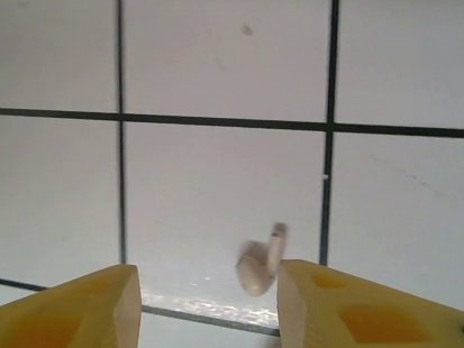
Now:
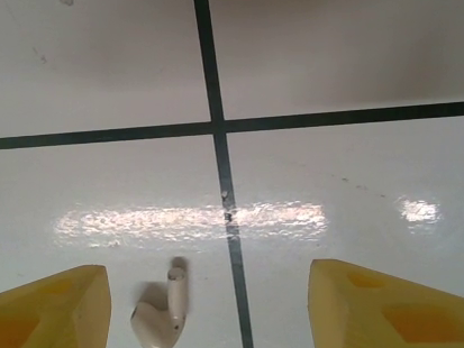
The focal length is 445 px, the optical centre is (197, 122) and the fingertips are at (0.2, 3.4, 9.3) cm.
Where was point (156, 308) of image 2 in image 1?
[257, 260]
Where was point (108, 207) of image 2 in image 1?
[236, 176]
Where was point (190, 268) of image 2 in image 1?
[288, 232]
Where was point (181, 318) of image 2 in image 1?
[276, 269]
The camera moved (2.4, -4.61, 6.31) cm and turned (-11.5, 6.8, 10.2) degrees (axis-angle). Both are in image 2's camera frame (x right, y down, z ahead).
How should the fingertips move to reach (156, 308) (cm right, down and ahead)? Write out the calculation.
Match in image 1: (257, 260)
Lens distortion: small
Without the rotation = (257, 260) rotated by (11.5, -6.8, -10.2) degrees = (217, 159)
Disparity in y = 159 - 308 = -149 px
Pixels from centre = 159 - 122 = 37 px
Depth = (focal length × move down - pixels from centre × move ahead) / disparity = (445 × (-4.61) - 37 × 6.31) / (-149) = (-2051.45 - 233.47) / (-149) = -2284.92 / (-149) = 15.3 cm
Right of the camera = (x - centre x) × depth / focal length = (156 - 197) × 15.3 / 445 = -1.4 cm
Down from the camera = (y - centre y) × depth / focal length = (308 - 122) × 15.3 / 445 = 6.4 cm
From the fingertips = (right, down, depth) - fingertips = (-1.4, 6.4, 15.3) - (0.2, 3.4, 9.3) = (-1.6, 3.0, 6.0) cm
Between the fingers? no
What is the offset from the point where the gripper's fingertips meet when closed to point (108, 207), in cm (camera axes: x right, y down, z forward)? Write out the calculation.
Match in image 1: (236, 176)
Lens distortion: small
Without the rotation = (236, 176) rotated by (11.5, -6.8, -10.2) degrees = (184, 84)
Disparity in y = 84 - 207 = -123 px
Pixels from centre = 84 - 122 = -38 px
Depth = (focal length × move down - pixels from centre × move ahead) / disparity = (445 × (-4.61) - (-38) × 6.31) / (-123) = (-2051.45 - (-239.78)) / (-123) = -1811.67 / (-123) = 14.7 cm
Right of the camera = (x - centre x) × depth / focal length = (108 - 197) × 14.7 / 445 = -2.9 cm
Down from the camera = (y - centre y) × depth / focal length = (207 - 122) × 14.7 / 445 = 2.8 cm
From the fingertips = (right, down, depth) - fingertips = (-2.9, 2.8, 14.7) - (0.2, 3.4, 9.3) = (-3.1, -0.6, 5.4) cm
Between the fingers? no
